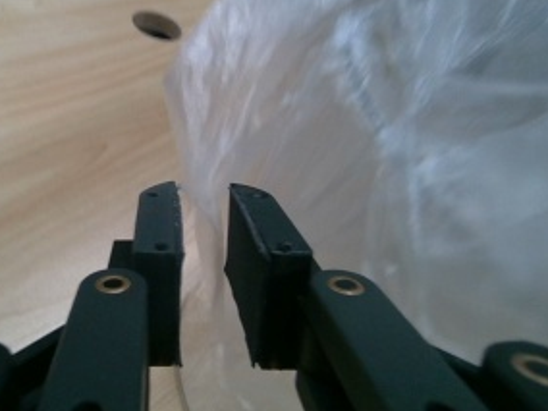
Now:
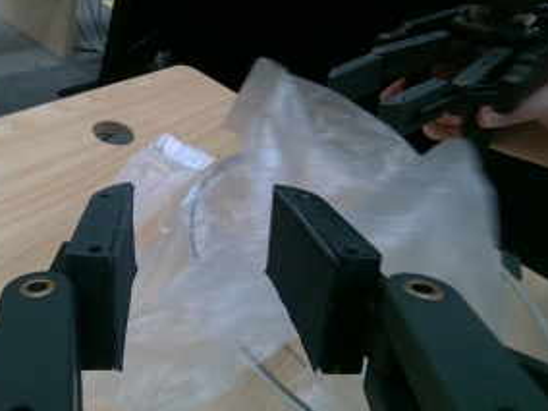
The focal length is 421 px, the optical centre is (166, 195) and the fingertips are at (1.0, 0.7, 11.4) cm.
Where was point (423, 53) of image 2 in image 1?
out of view
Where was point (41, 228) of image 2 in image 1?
[65, 122]
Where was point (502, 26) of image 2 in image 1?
out of view
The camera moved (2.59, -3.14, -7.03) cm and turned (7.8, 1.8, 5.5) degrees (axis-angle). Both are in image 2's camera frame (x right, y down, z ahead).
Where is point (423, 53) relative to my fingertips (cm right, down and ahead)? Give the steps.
Same point in image 1: out of view, so can't triangulate
Depth by eye: about 27.5 cm
Right of the camera: about 17.0 cm
Down from the camera: about -9.4 cm
Offset = (right, down, depth) - fingertips = (17.0, -9.4, 27.5) - (1.0, 0.7, 11.4) = (16.0, -10.1, 16.1) cm
Would closing now pinch that exact spot? no
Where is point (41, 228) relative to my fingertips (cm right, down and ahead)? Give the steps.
Same point in image 1: (65, 122)
Lens distortion: small
With the camera's turn undone = (65, 122) rotated by (-7.8, -1.8, -5.5) degrees = (48, 190)
Shift in y = 190 - 228 = -38 px
Pixels from centre = 190 - 195 = -5 px
Depth = (focal length * move down - pixels from centre * move ahead) / shift = (421 * (-3.14) - (-5) * (-7.03)) / (-38) = (-1321.94 - 35.15) / (-38) = -1357.09 / (-38) = 35.7 cm
Right of the camera = (x - centre x) * depth / focal length = (41 - 166) * 35.7 / 421 = -10.6 cm
Down from the camera = (y - centre y) * depth / focal length = (228 - 195) * 35.7 / 421 = 2.8 cm
Offset = (right, down, depth) - fingertips = (-10.6, 2.8, 35.7) - (1.0, 0.7, 11.4) = (-11.6, 2.1, 24.3) cm
Would closing now pinch that exact spot? no
